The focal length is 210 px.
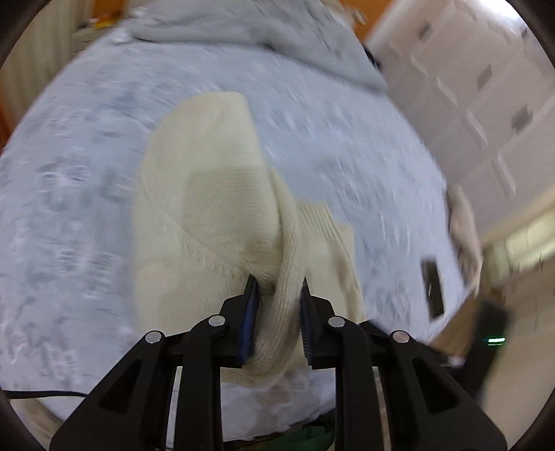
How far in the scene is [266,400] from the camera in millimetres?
220

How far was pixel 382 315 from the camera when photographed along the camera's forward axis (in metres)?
0.34

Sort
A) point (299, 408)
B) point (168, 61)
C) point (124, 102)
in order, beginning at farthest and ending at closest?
point (168, 61) > point (124, 102) > point (299, 408)

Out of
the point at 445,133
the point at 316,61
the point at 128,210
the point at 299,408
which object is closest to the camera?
the point at 299,408

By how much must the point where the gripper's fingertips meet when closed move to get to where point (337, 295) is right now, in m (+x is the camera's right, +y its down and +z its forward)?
(0.086, 0.065, 0.156)

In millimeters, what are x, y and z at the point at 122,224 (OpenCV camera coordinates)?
(-228, -3, 255)

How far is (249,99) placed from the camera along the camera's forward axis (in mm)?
491

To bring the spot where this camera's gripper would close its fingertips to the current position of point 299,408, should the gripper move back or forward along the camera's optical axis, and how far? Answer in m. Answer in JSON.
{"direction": "forward", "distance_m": 0.095}

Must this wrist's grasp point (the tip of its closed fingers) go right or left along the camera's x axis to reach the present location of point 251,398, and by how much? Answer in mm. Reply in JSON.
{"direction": "left", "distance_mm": 34}

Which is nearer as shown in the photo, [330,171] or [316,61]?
[330,171]

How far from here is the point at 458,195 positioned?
654 millimetres

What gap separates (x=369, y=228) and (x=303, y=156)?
0.21 metres

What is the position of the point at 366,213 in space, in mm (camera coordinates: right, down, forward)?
(197, -29, 444)

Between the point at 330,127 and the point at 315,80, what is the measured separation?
0.36 m

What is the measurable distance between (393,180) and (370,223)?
0.24 meters

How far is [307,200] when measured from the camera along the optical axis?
1.299ft

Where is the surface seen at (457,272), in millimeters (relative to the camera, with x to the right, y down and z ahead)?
(621, 158, 528)

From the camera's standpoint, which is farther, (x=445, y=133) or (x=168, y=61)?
(x=445, y=133)

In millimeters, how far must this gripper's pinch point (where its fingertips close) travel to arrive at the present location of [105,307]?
248

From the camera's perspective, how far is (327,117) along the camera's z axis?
1.907ft

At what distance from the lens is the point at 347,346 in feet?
0.21

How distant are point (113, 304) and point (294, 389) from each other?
0.28 metres

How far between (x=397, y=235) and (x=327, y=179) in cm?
22.0

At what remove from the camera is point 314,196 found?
1.334 ft

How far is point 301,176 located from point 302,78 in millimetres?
555

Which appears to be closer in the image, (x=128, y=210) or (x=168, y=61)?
(x=128, y=210)

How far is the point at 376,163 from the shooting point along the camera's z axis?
1.849ft
